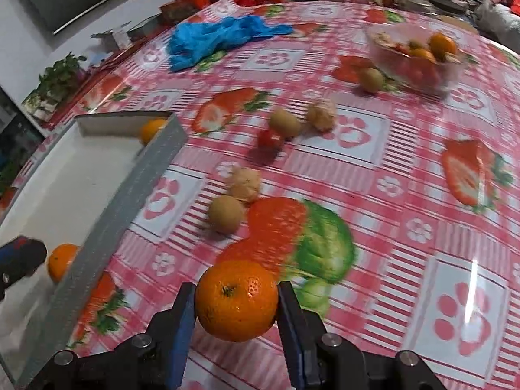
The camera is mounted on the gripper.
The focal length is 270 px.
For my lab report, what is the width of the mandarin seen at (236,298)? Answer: Probably around 33 millimeters.
